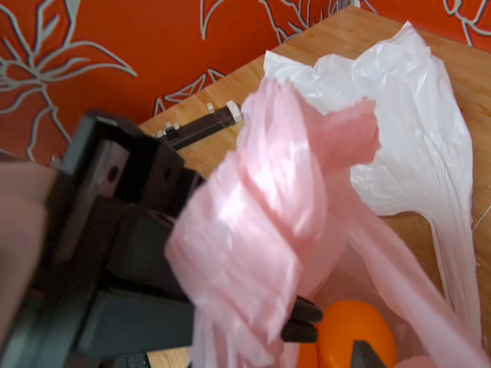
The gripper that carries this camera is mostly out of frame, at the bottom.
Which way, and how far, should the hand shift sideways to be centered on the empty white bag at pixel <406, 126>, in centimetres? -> I'd say 16 centimetres right.
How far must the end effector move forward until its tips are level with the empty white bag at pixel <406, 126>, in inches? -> Something like 13 inches.
